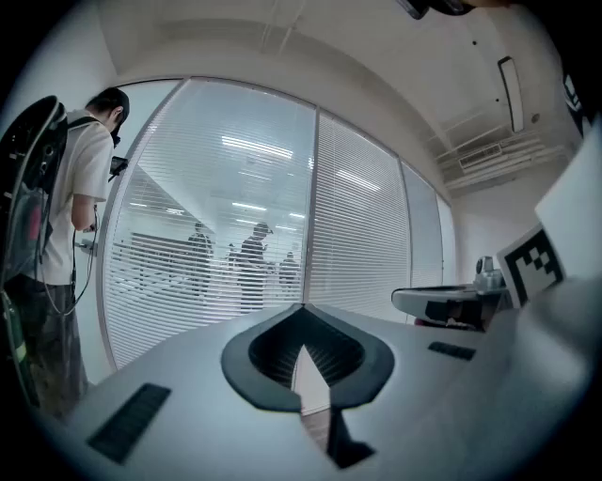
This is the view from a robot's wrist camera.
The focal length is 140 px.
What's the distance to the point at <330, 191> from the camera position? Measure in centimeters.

86.0 centimeters

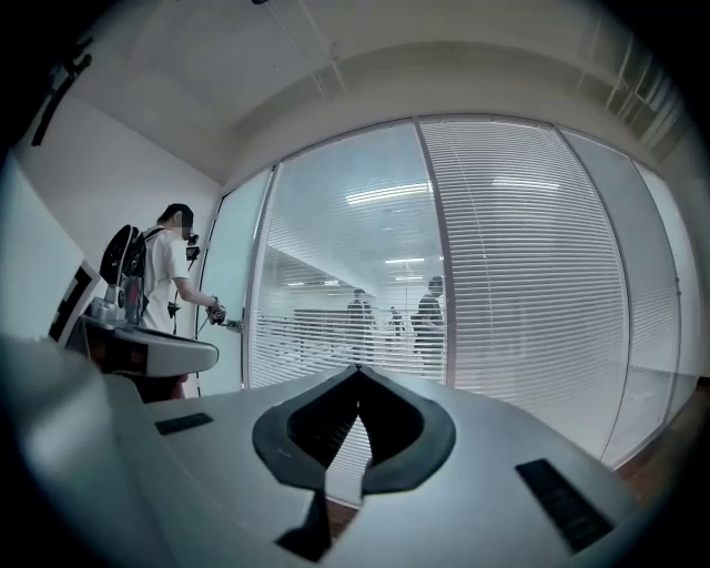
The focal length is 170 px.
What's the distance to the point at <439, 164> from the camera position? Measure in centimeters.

69.5 centimeters

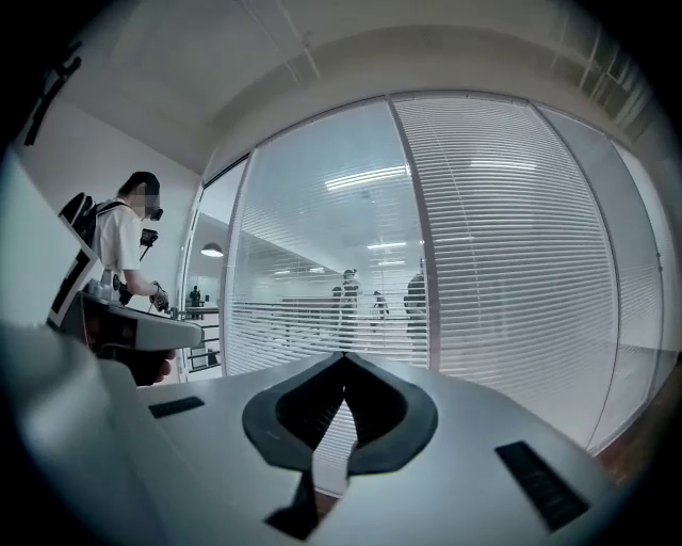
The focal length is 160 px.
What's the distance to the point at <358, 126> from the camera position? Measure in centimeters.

72.9 centimeters

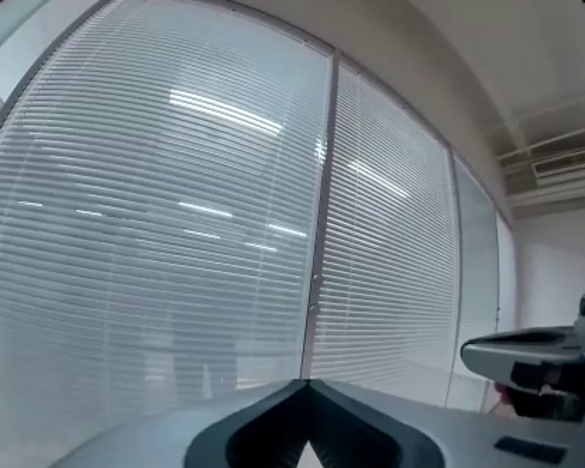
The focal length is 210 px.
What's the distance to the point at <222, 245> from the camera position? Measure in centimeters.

47.1 centimeters

